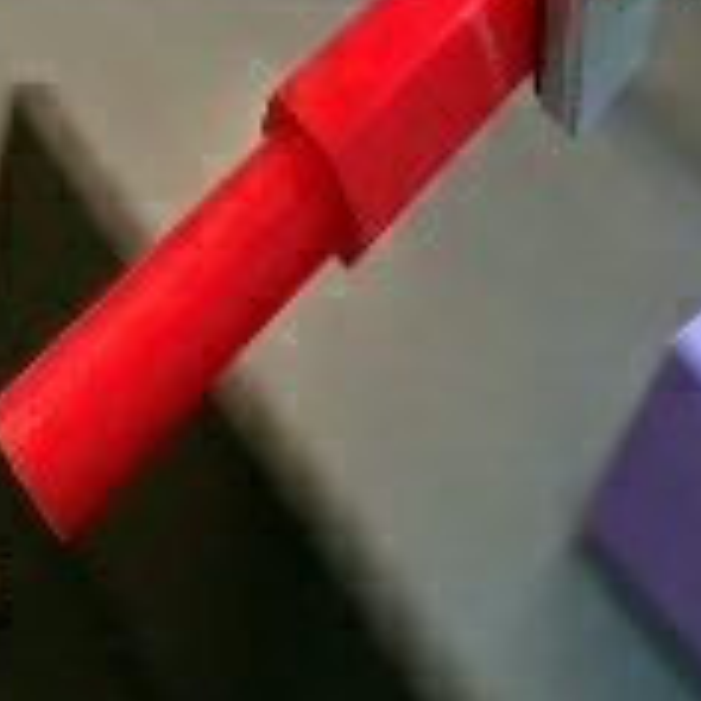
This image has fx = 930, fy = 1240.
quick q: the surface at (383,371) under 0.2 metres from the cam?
no

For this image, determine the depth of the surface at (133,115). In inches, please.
The depth is 11.2 inches.

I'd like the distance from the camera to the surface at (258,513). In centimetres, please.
The camera is 14.4 centimetres from the surface at (258,513).

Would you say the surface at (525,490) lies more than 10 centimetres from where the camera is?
yes

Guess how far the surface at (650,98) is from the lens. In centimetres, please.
It's 52.5 centimetres away.

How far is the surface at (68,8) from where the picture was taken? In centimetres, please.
Roughly 30.6 centimetres from the viewpoint.

